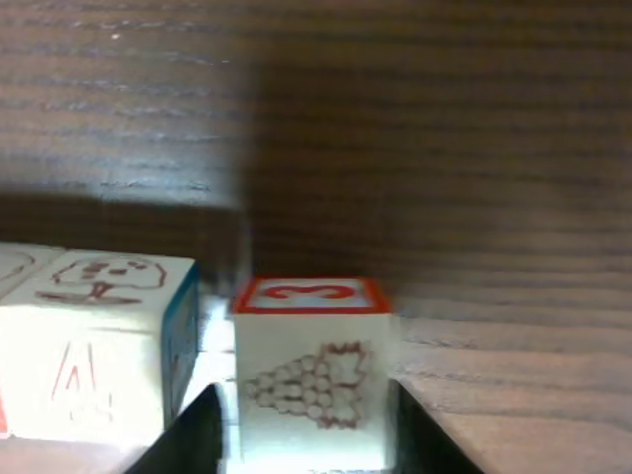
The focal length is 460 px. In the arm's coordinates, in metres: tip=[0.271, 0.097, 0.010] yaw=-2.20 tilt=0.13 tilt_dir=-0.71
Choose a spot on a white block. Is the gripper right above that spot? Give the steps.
White block: pixel (95, 326)
Spot straight below the gripper: (296, 421)
Error right in the picture: about -0.036 m
Error up in the picture: about 0.024 m
Picture right, in the arm's axes = (cos(yaw), sin(yaw)) = (cos(-2.20), sin(-2.20)) = (-0.589, -0.808)
Picture up, in the arm's axes = (-sin(yaw), cos(yaw)) = (0.808, -0.589)
Move = error right * picture right + error up * picture up = -0.036 * (-0.589, -0.808) + 0.024 * (0.808, -0.589) = (0.041, 0.015) m
Target = tip + move = (0.271, 0.097) + (0.041, 0.015) = (0.312, 0.112) m
Distance to move = sqrt(0.041^2 + 0.015^2) = 0.044 m
Lined up (within 0.02 m)? 0.044 >= 0.02, so no
